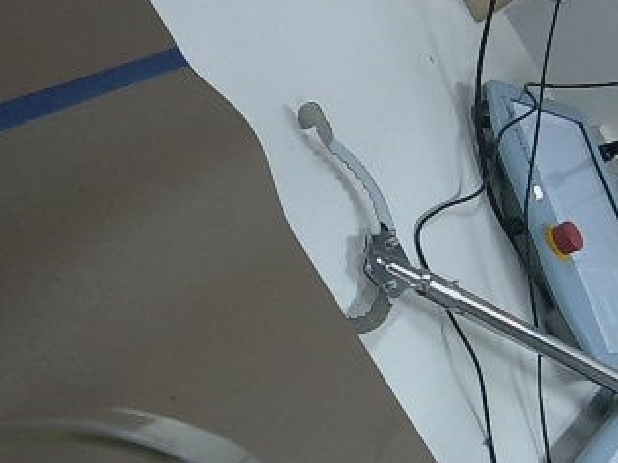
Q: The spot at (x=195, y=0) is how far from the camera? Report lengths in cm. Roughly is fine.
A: 64 cm
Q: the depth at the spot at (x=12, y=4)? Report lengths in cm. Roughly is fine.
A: 36 cm
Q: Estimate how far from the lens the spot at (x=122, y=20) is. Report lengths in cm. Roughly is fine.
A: 41 cm
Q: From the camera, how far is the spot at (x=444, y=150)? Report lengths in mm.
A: 824 mm
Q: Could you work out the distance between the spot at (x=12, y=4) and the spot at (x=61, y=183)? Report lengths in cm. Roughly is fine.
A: 8 cm
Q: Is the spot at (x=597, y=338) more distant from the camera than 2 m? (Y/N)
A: N
